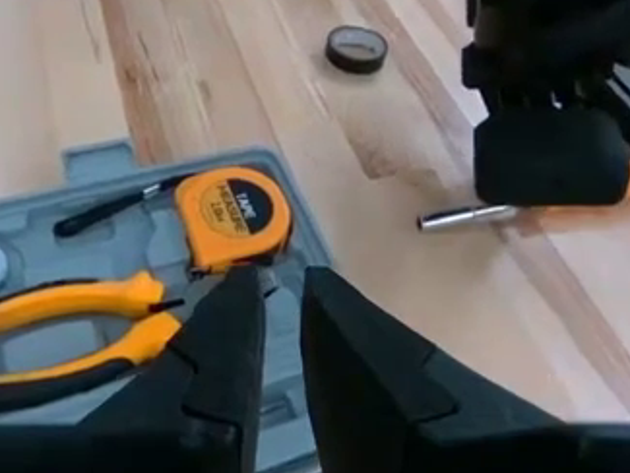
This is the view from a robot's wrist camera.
the surface at <520, 353> compared to the surface at <371, 53>, nearer: The surface at <520, 353>.
the surface at <316, 157> depth estimate: 410mm.
depth to the surface at <72, 35>: 443mm.
the surface at <570, 126> z-depth: 293mm.
